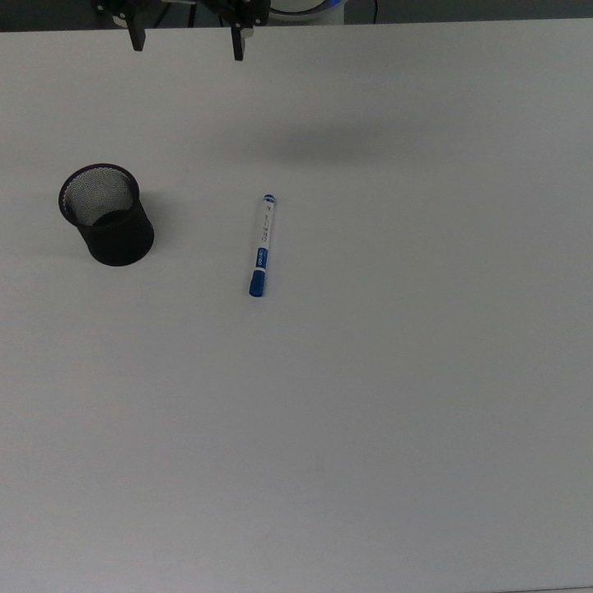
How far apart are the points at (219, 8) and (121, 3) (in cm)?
8.6
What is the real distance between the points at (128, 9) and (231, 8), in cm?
9.0
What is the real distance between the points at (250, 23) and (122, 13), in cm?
11.0
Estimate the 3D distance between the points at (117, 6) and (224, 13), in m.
0.094
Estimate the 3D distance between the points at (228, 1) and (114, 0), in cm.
10.0
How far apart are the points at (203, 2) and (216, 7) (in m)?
0.010
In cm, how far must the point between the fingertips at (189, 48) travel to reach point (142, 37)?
4.3
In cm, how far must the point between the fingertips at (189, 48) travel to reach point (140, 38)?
4.4
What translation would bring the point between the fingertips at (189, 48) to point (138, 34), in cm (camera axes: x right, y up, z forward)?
-4.3, 0.8, -1.3
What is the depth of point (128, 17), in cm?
64.4
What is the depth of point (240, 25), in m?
0.638
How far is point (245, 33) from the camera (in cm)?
65.1
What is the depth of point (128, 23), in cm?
64.7
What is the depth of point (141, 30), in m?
0.674
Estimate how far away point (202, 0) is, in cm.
61.1
